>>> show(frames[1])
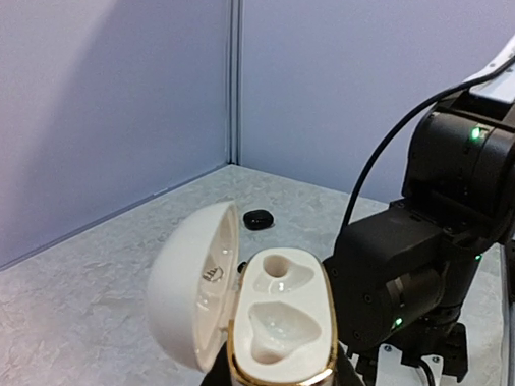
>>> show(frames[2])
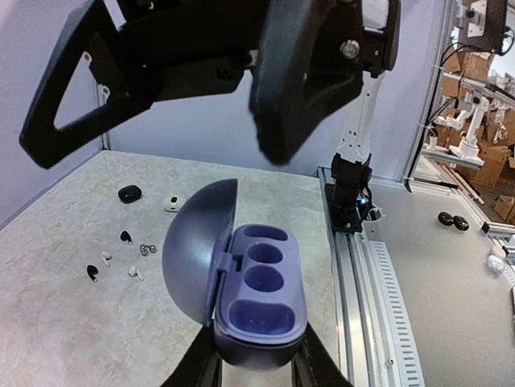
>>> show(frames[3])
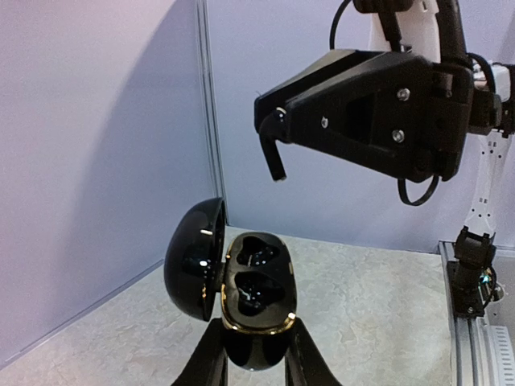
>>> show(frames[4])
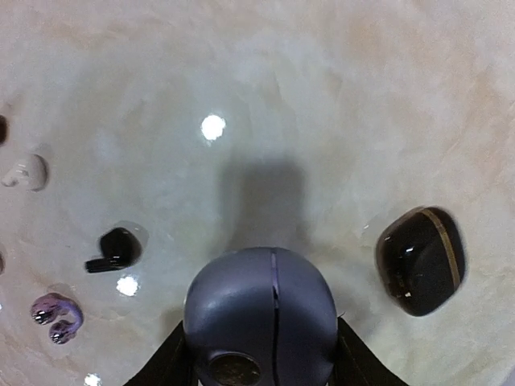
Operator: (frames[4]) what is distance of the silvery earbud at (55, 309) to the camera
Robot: 10.6 cm
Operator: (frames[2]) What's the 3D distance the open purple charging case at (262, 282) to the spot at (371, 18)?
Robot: 38.9 cm
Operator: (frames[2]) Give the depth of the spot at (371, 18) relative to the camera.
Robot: 31.3 cm
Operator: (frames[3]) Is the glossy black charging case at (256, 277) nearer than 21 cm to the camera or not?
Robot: yes
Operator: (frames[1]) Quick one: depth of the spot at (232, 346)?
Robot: 6.8 cm
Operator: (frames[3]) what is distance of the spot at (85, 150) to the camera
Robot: 53.2 cm
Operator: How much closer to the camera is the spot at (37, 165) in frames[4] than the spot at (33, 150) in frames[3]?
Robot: 31.9 cm
